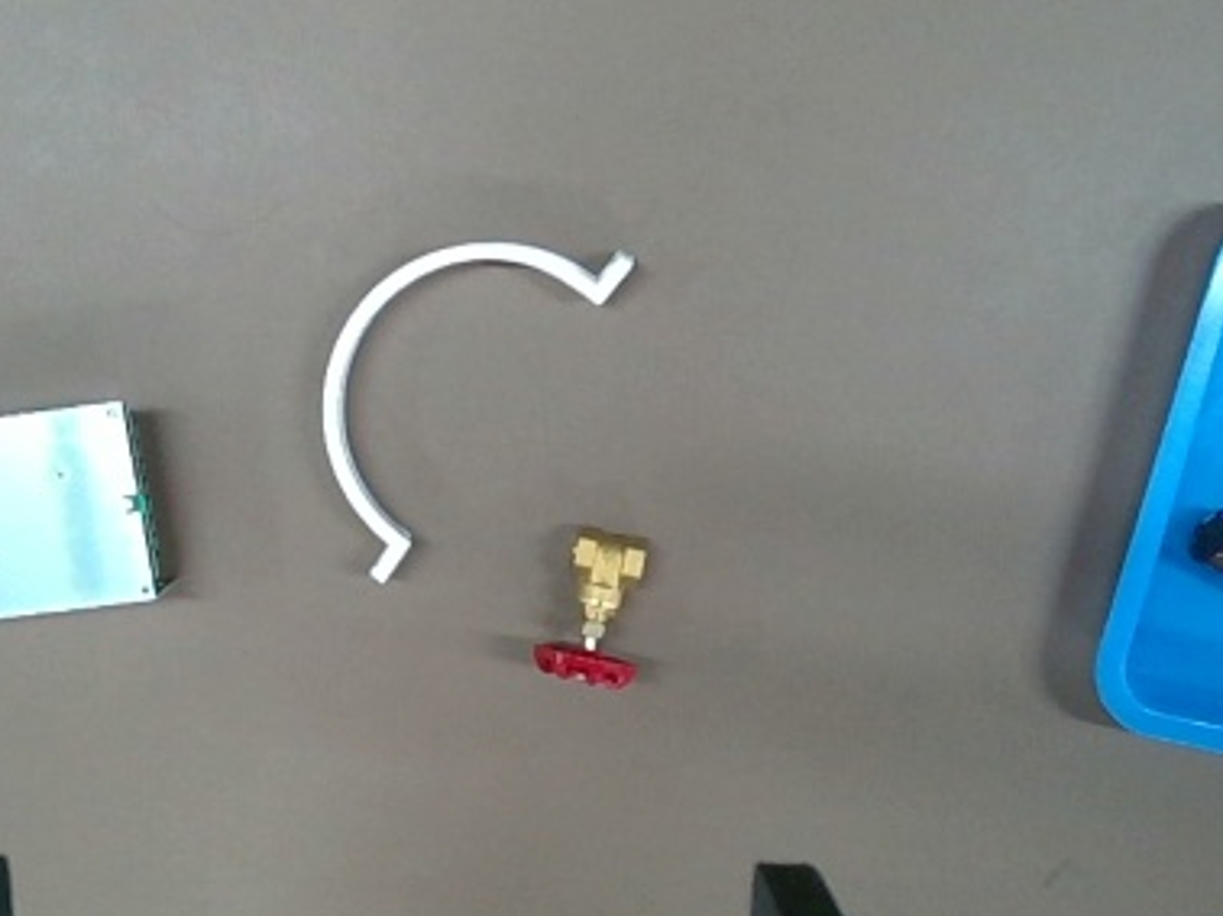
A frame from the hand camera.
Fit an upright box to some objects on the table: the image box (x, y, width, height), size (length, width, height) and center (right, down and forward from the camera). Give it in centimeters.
- white curved plastic part: [324, 243, 310, 340]; [19.4, 9.3, 2.3]; [-8.5, -4.6, 60.8] cm
- brass valve: [573, 528, 74, 123]; [5.0, 3.2, 2.7]; [-0.3, 6.2, 62.9] cm

